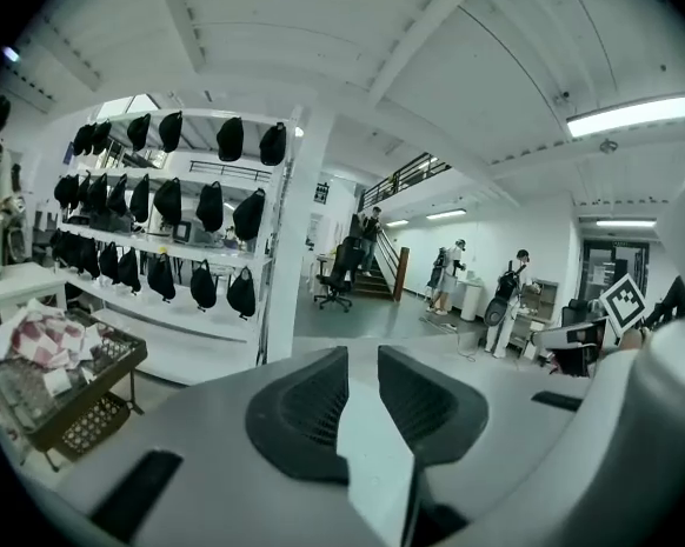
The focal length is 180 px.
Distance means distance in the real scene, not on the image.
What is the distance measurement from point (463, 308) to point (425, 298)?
1.399m

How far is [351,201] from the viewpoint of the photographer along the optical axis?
11.174 ft

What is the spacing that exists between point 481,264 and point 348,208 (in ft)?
9.844

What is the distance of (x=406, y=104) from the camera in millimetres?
1327

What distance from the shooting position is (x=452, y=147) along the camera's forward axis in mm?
1654

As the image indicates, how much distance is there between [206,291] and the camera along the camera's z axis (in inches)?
32.19

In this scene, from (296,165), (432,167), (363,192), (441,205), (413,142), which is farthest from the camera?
(363,192)

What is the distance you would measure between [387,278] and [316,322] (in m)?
2.849

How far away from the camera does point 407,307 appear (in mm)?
3400

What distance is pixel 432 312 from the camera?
10.664 ft

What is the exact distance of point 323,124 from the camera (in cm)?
129.8

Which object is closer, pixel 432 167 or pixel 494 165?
pixel 494 165

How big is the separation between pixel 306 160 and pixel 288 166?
0.572ft

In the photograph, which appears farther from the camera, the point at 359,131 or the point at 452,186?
the point at 359,131

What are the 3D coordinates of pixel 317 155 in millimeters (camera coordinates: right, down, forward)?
(-232, -1003, 1342)

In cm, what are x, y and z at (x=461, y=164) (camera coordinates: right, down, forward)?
(151.7, -140.4, 175.0)

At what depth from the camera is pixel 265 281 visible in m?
1.490
